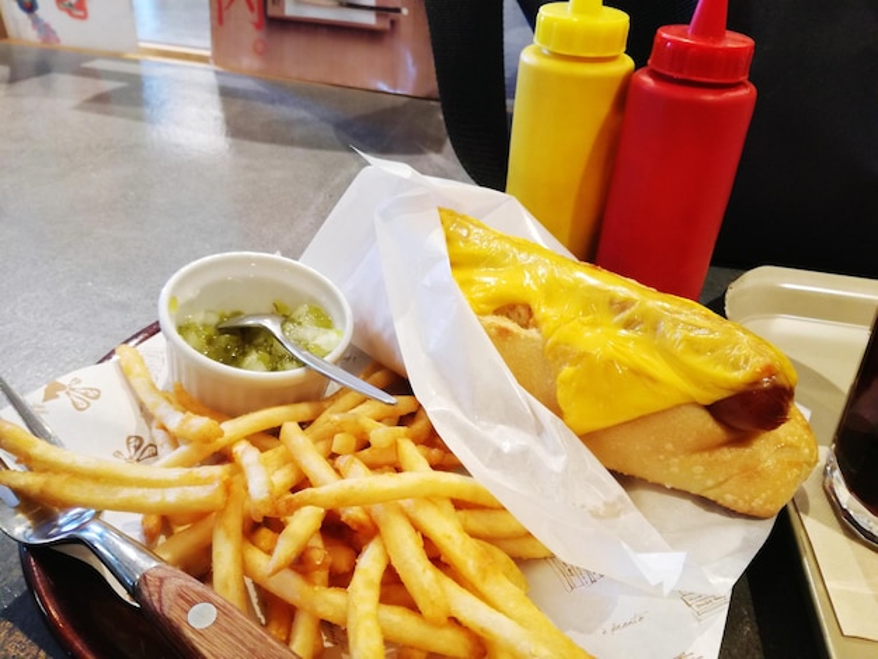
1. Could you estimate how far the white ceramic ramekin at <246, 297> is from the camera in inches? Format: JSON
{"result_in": 18.2}
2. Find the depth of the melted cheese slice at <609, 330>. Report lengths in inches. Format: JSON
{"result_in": 16.2}
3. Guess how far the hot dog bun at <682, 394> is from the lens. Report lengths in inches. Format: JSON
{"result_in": 15.7}
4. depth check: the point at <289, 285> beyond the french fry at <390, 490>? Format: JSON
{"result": true}
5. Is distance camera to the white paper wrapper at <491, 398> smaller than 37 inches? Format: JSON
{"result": true}
